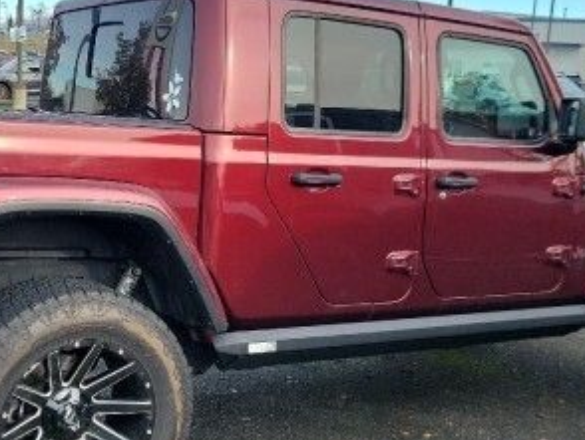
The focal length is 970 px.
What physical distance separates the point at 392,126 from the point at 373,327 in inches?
31.6

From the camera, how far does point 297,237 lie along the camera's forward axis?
3.61 m

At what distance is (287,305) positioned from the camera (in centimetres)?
366

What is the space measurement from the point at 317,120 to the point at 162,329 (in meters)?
1.03

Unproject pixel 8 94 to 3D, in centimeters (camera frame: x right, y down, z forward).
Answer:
(-878, -391, 2939)

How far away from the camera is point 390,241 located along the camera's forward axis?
3.90 meters

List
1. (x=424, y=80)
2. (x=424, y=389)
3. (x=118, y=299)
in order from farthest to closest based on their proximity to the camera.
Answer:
1. (x=424, y=389)
2. (x=424, y=80)
3. (x=118, y=299)

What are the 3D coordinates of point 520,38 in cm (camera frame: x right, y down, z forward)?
(101, -81, 455)

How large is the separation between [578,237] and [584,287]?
0.26m

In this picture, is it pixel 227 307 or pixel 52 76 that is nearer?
pixel 227 307

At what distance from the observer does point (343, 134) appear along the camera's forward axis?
377cm

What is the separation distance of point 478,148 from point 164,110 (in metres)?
1.41

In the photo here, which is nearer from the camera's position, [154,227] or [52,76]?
[154,227]

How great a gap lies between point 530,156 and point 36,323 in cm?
239

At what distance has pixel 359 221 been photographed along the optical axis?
379 cm

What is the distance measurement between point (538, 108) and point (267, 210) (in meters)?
1.63

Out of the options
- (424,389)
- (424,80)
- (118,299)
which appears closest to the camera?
(118,299)

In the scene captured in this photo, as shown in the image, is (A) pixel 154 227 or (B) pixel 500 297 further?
(B) pixel 500 297

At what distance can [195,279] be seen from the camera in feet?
10.9

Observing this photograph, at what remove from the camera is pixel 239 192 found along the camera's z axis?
3.44 metres

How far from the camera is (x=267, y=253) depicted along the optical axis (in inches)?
139

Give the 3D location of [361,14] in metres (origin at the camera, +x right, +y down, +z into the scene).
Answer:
(0.26, -0.81, 3.91)

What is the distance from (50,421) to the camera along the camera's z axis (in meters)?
3.11
